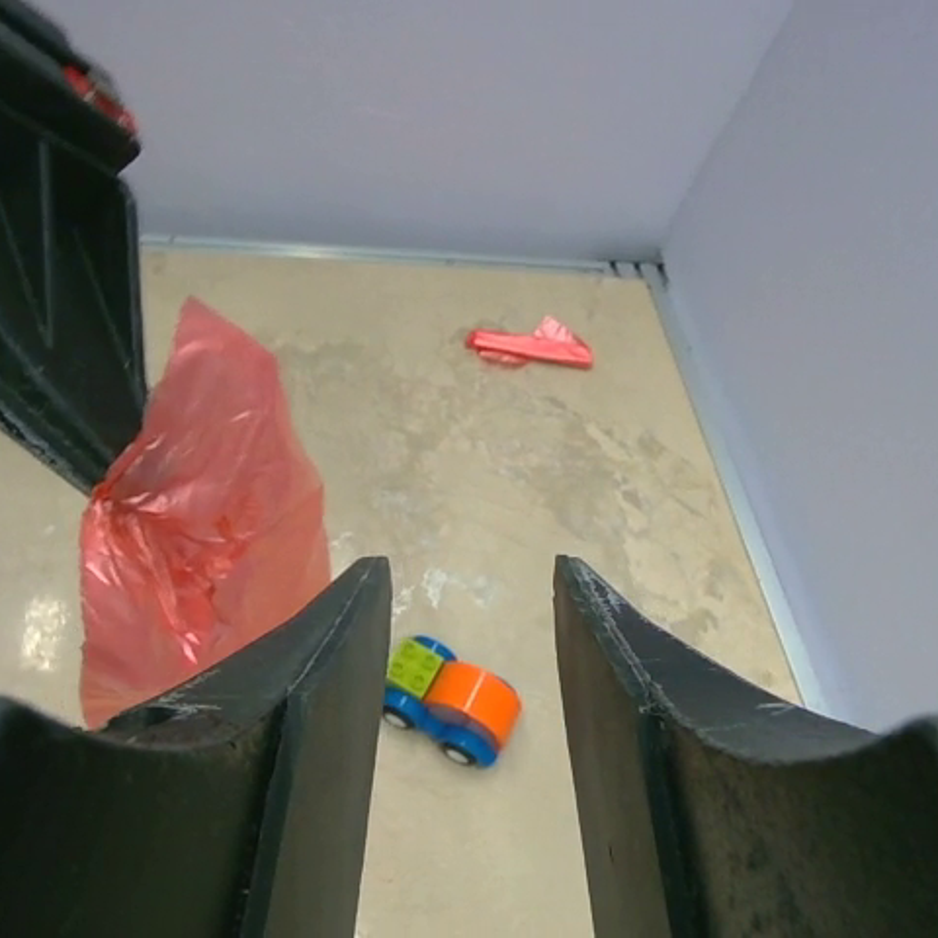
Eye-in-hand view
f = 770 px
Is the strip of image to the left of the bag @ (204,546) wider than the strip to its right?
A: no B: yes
A
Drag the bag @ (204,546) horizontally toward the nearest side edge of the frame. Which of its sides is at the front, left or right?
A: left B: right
A
